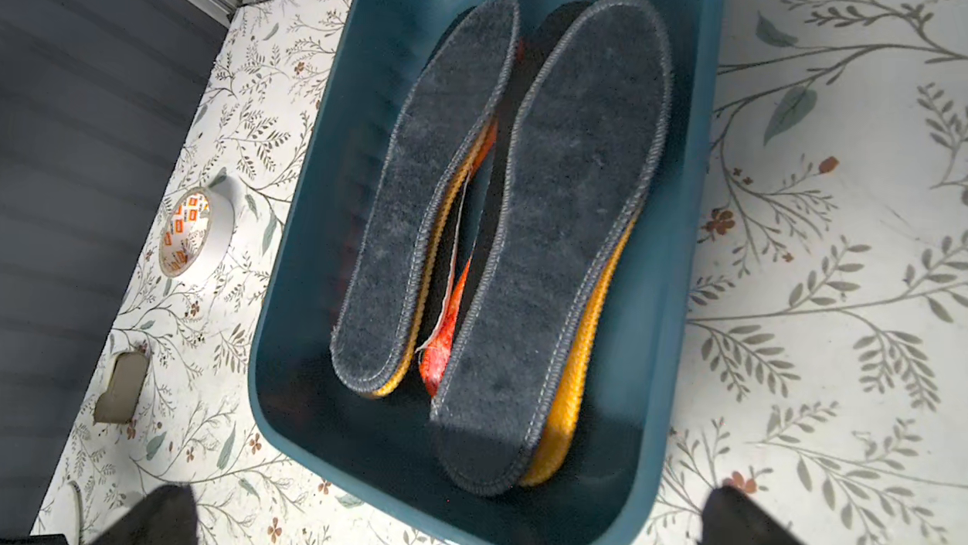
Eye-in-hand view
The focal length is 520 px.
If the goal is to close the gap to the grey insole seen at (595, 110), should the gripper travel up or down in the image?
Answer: up
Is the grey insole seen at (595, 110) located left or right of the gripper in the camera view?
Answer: right
